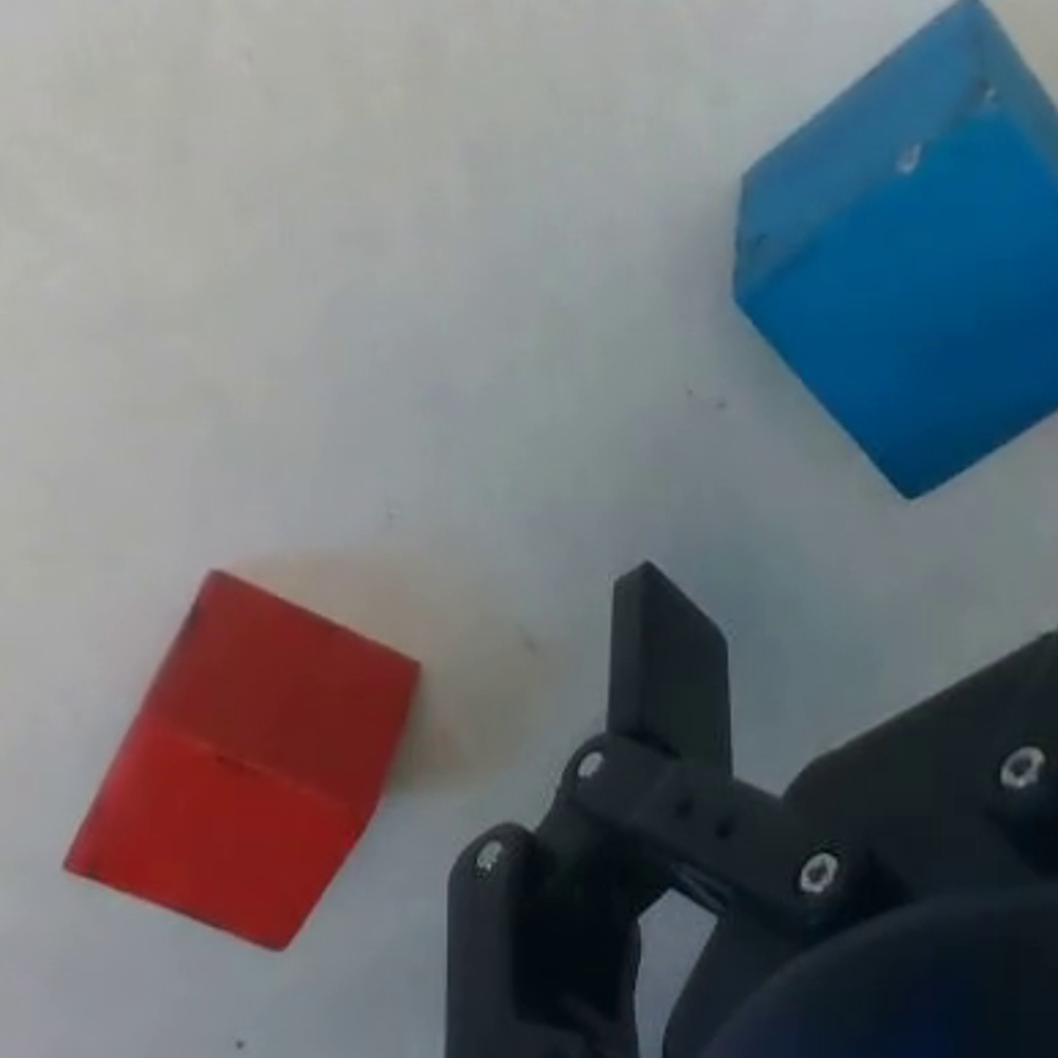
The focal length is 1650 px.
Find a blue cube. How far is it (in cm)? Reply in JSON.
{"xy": [950, 246], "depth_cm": 24.6}
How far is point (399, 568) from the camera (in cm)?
35.1
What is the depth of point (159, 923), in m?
0.425
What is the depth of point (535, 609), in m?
0.356
